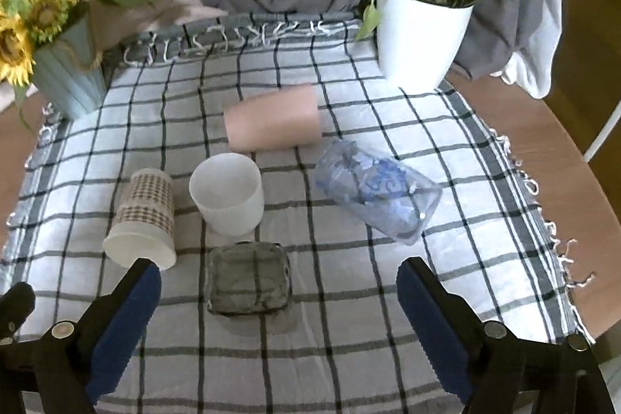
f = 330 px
### Is a left pan the correct fix for the white plant pot at column 420, row 36 being off-centre? Answer in JSON.
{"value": "no"}

### Suppose the sunflower pot at column 66, row 72 gets nudged to the left in the picture; would it end up more centred? Answer in JSON.
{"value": "no"}

